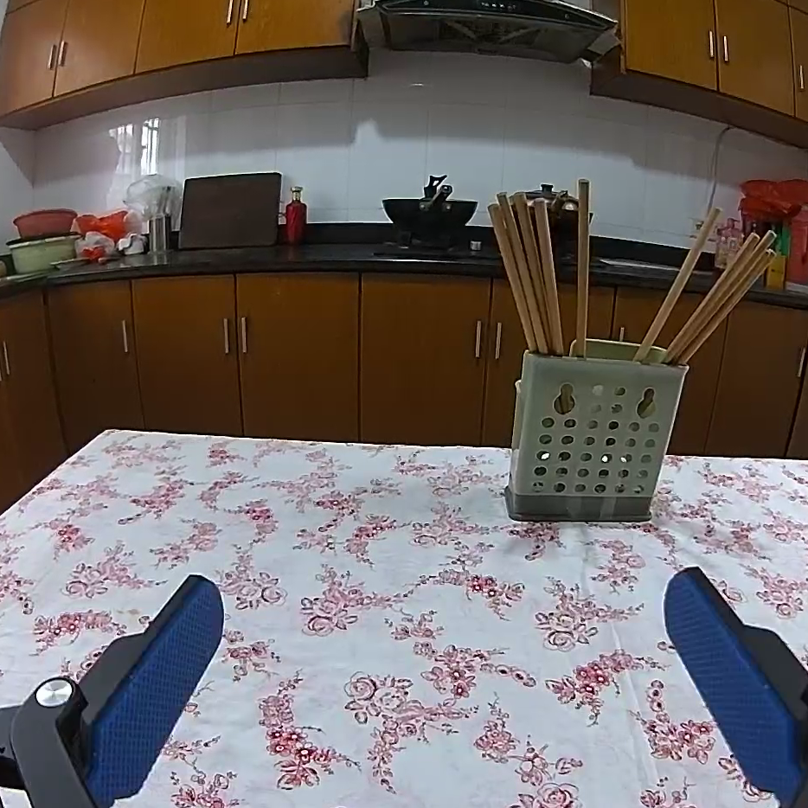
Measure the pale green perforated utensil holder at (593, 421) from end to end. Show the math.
Physical size ≈ 15.4 cm
Edge pixels: (586, 521), (606, 341)
Size in pixels = √((606 - 586)² + (521 - 341)²) = 181 px
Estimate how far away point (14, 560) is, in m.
0.303
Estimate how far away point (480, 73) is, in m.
1.758
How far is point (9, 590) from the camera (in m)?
0.273
